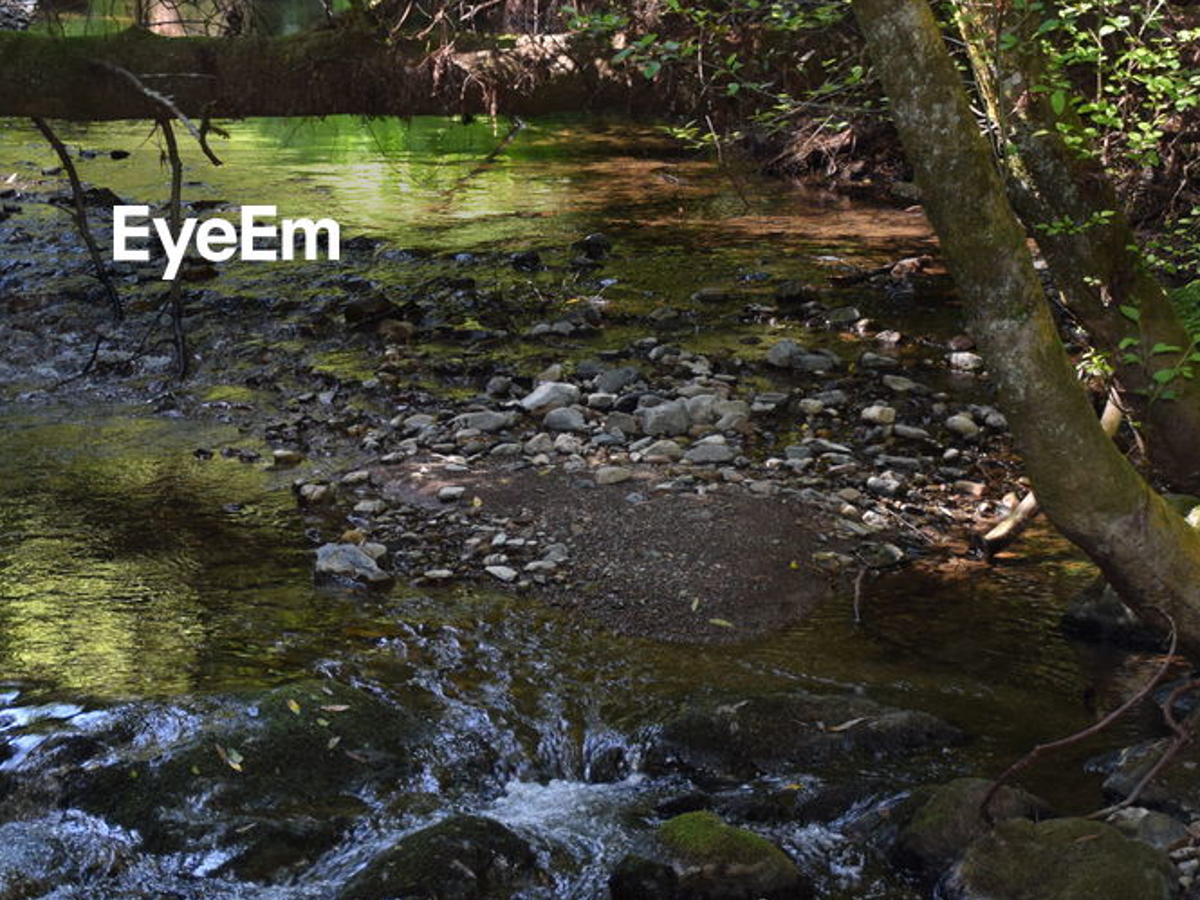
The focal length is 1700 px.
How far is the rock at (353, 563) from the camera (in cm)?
676.6
